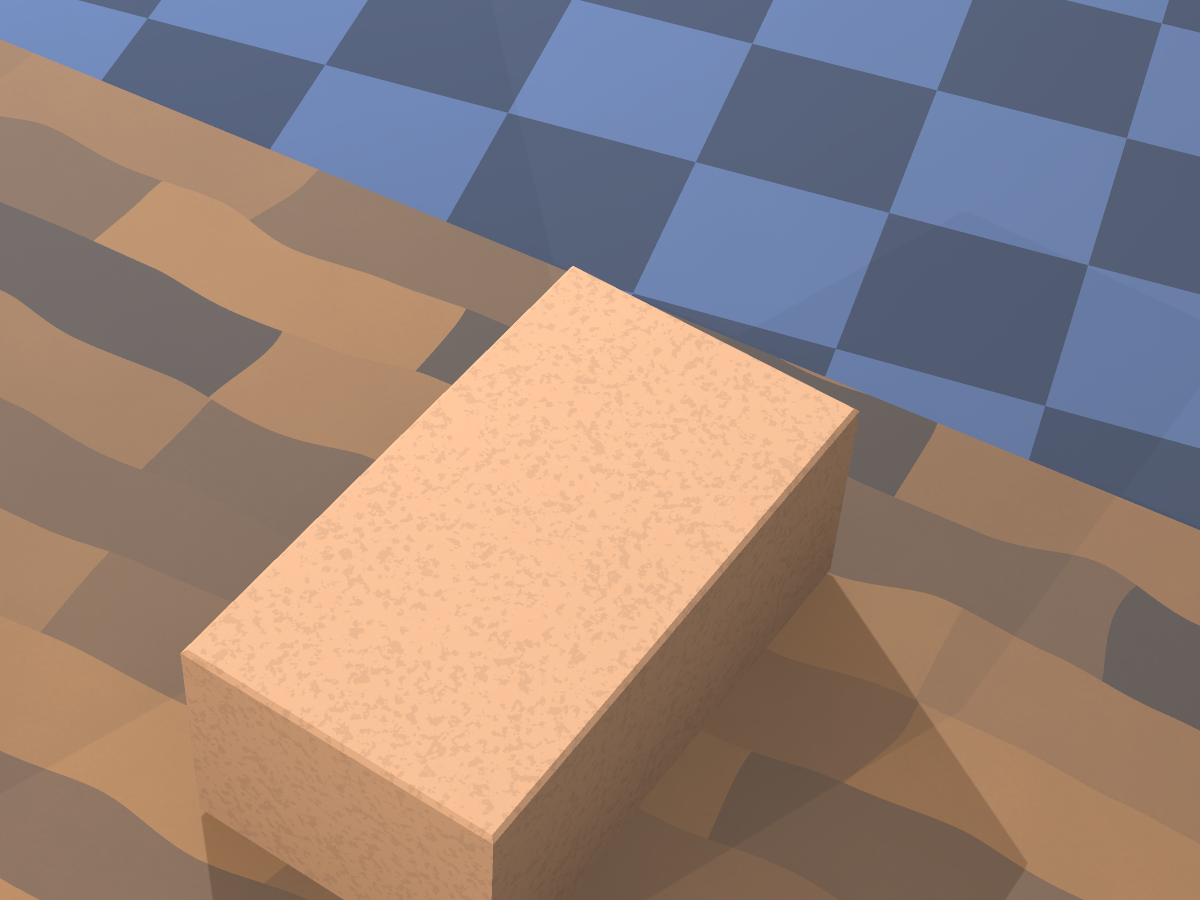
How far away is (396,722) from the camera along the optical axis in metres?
0.378

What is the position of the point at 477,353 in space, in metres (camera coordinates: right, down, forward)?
(-0.024, -0.019, 0.491)

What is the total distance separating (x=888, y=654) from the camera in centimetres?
44.7

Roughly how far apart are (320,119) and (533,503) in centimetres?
15.8

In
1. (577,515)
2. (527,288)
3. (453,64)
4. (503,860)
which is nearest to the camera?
(503,860)

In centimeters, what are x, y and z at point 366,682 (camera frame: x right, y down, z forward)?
(-3.5, 3.5, 38.3)

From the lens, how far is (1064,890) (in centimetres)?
41.6

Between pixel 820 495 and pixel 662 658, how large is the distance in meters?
0.051

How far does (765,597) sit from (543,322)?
0.061 meters

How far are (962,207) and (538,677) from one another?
0.186 meters

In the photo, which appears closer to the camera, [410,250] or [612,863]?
[612,863]

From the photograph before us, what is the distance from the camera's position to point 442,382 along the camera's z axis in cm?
48.5

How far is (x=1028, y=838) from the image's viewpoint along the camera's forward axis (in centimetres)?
42.2

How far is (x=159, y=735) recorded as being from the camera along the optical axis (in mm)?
428

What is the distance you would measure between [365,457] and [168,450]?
0.037 metres

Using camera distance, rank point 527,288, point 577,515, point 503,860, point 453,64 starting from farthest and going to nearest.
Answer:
point 453,64
point 527,288
point 577,515
point 503,860

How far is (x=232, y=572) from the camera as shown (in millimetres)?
452

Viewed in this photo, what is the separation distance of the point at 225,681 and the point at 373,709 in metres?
0.023

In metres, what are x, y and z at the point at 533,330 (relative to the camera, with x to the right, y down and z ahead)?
(-0.011, -0.021, 0.434)

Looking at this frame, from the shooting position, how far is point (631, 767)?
408 millimetres

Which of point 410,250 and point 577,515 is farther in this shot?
point 410,250

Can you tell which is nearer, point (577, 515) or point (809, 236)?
point (577, 515)

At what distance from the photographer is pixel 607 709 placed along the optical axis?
0.383 metres
